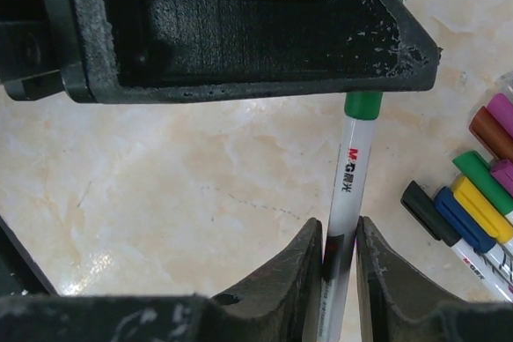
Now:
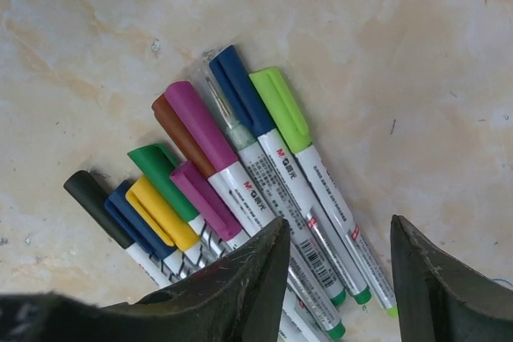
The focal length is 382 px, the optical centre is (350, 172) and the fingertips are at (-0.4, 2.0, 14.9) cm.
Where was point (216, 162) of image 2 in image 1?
out of view
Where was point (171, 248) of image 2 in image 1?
[494, 240]
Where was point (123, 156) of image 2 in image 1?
[441, 167]
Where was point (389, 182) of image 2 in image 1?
out of view
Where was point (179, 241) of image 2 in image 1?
[502, 232]
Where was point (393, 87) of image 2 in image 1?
out of view
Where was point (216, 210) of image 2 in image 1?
out of view
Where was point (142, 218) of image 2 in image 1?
[468, 214]
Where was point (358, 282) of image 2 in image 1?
out of view
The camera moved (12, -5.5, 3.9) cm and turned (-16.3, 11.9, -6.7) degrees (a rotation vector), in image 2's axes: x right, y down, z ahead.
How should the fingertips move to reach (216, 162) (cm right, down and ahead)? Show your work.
Same point in image 1: out of view, so can't triangulate
Depth by eye ≈ 16.9 cm
Right of the camera = (x - centre x) × depth / focal length = (216 - 350) × 16.9 / 382 = -5.9 cm
Down from the camera = (y - centre y) × depth / focal length = (162 - 172) × 16.9 / 382 = -0.4 cm
From the fingertips = (right, down, depth) - fingertips = (-5.9, -0.4, 16.9) - (-0.4, 2.0, 14.9) = (-5.5, -2.4, 2.0) cm
Would the fingertips close on that exact spot? no
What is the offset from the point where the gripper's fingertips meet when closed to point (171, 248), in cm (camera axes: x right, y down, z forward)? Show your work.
Same point in image 1: (494, 240)
Lens distortion: small
With the camera's turn undone = (494, 240) rotated by (16.3, -11.9, 6.7) degrees = (405, 140)
Parallax in x = 405 - 171 = 234 px
Pixels from centre = 405 - 350 = 55 px
Depth = (focal length × move right - pixels from centre × move ahead) / parallax = (382 × 12 - 55 × 3.9) / 234 = (4584 - 214.5) / 234 = 4369.5 / 234 = 18.7 cm
Right of the camera = (x - centre x) × depth / focal length = (171 - 350) × 18.7 / 382 = -8.8 cm
Down from the camera = (y - centre y) × depth / focal length = (248 - 172) × 18.7 / 382 = 3.7 cm
From the fingertips = (right, down, depth) - fingertips = (-8.8, 3.7, 18.7) - (-0.4, 2.0, 14.9) = (-8.4, 1.7, 3.8) cm
Would the fingertips close on that exact spot? no
